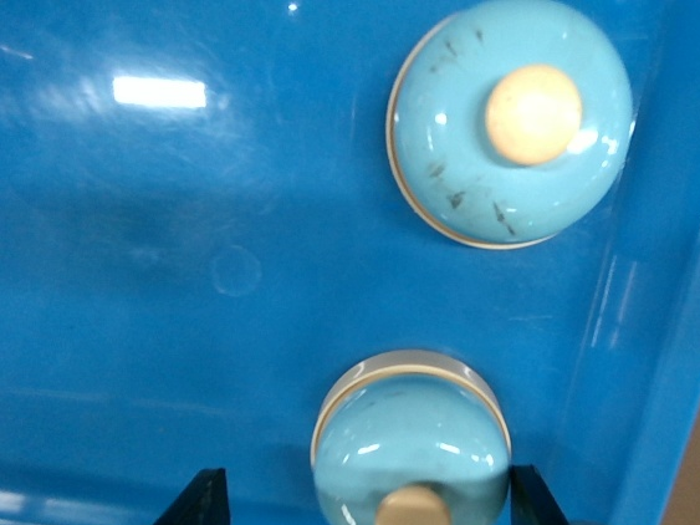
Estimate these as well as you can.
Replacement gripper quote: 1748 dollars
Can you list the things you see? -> I see two pale blue domed objects with cream knobs, a shiny blue tray, and the dark tips of my gripper.
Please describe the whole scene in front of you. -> I'm looking down into a glossy blue tray with light reflecting off its surface. Two pale blue domed objects with rounded knobs sit toward the right side, and the upper one has some dark marks on it. The dark tips of my gripper show at the bottom edge, close to the lower one.
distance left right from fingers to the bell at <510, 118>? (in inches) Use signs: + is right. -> 1.3
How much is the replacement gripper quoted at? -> The replacement gripper is quoted at 1748 dollars.
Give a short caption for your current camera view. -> Two pale blue domes in a blue tray
